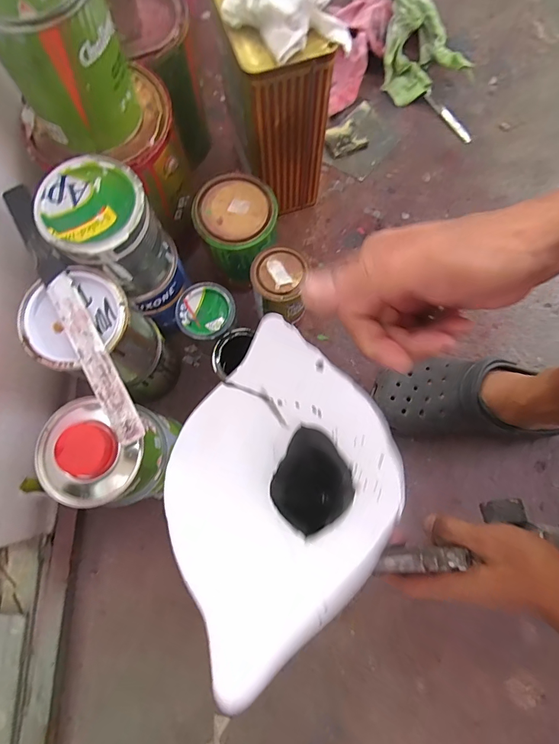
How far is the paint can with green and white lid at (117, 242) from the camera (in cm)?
44.0
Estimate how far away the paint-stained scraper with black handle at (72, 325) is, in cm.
37.2
